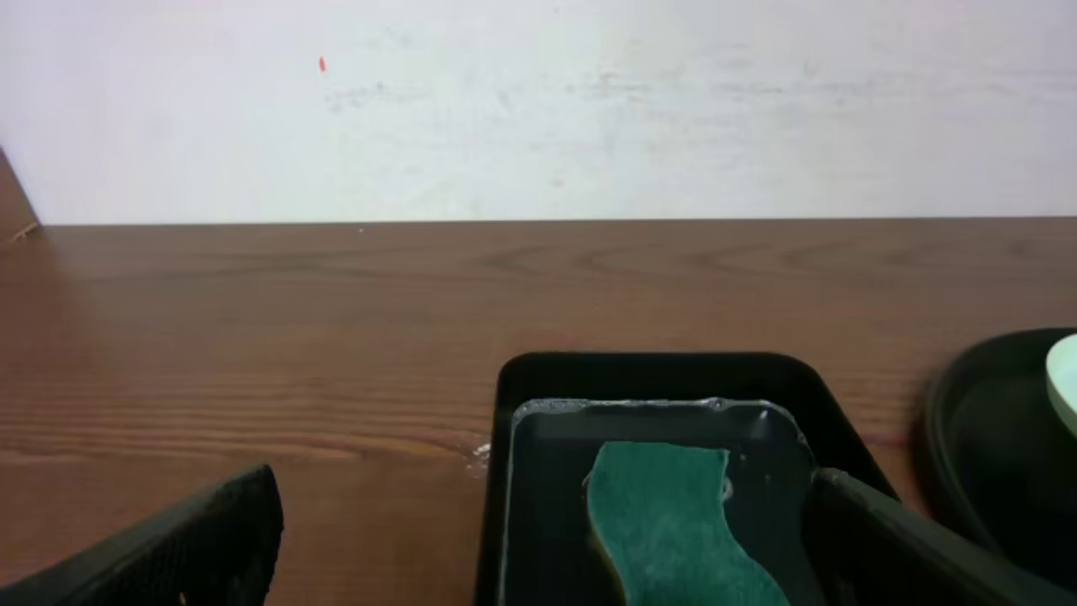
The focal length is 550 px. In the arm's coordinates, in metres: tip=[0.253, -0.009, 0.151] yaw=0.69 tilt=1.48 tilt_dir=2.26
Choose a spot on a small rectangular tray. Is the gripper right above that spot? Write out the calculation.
Small rectangular tray: pixel (771, 377)
Spot straight below the gripper: below the picture
Offset right in the picture ≈ 0.142 m
Offset up in the picture ≈ 0.202 m
Picture right, in the arm's axes = (cos(yaw), sin(yaw)) = (cos(0.69), sin(0.69)) = (0.771, 0.637)
Picture up, in the arm's axes = (-sin(yaw), cos(yaw)) = (-0.637, 0.771)
Move = offset right × picture right + offset up × picture up = 0.142 × (0.771, 0.637) + 0.202 × (-0.637, 0.771) = (-0.019, 0.246) m
Target = tip + move = (0.253, -0.009) + (-0.019, 0.246) = (0.234, 0.237) m
Length of the move = √((-0.019)² + 0.246²) = 0.247 m
Lined up (within 0.02 m)? 0.247 ≥ 0.02, so no
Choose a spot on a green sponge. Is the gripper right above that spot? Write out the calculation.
Green sponge: pixel (682, 564)
Spot straight below the gripper: below the picture
Offset right in the picture ≈ 0.060 m
Offset up in the picture ≈ 0.076 m
Picture right, in the arm's axes = (cos(yaw), sin(yaw)) = (cos(0.69), sin(0.69)) = (0.771, 0.637)
Picture up, in the arm's axes = (-sin(yaw), cos(yaw)) = (-0.637, 0.771)
Move = offset right × picture right + offset up × picture up = 0.060 × (0.771, 0.637) + 0.076 × (-0.637, 0.771) = (-0.002, 0.097) m
Target = tip + move = (0.253, -0.009) + (-0.002, 0.097) = (0.251, 0.088) m
Length of the move = √((-0.002)² + 0.097²) = 0.097 m
Lined up (within 0.02 m)? 0.097 ≥ 0.02, so no
